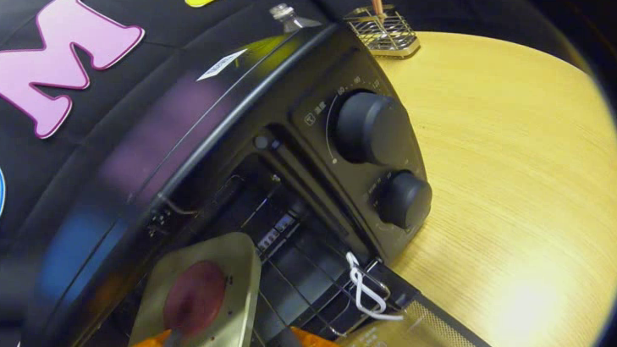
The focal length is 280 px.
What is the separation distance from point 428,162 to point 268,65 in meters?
0.23

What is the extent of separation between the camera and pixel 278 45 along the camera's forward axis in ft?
0.38

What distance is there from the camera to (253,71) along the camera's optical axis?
0.11 m

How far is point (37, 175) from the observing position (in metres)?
0.40

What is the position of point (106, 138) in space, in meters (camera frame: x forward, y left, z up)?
(0.492, 0.431, 0.112)

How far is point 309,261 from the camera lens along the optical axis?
8.51 inches

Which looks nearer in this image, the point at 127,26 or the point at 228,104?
the point at 228,104

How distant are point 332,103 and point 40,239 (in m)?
0.71

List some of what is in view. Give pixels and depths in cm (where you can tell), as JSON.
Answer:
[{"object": "black toaster oven", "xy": [184, 135], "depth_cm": 9.7}, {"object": "beige plate", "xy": [230, 270]}, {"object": "wooden table", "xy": [522, 186]}, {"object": "white cord", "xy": [366, 292]}, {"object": "small gold wire basket", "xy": [382, 30]}, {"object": "wire rack", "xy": [306, 279]}]

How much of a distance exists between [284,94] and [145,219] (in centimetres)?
6.9

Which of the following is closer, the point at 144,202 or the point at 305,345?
the point at 144,202

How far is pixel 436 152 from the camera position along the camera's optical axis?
0.28 meters

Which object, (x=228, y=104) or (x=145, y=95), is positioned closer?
(x=228, y=104)

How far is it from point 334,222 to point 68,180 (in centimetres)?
61.3

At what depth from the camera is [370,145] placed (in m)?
0.12

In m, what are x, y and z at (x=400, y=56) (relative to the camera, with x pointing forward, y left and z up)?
(0.429, -0.177, 0.238)

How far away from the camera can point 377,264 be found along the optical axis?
186mm

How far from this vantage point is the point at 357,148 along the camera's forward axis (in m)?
0.12
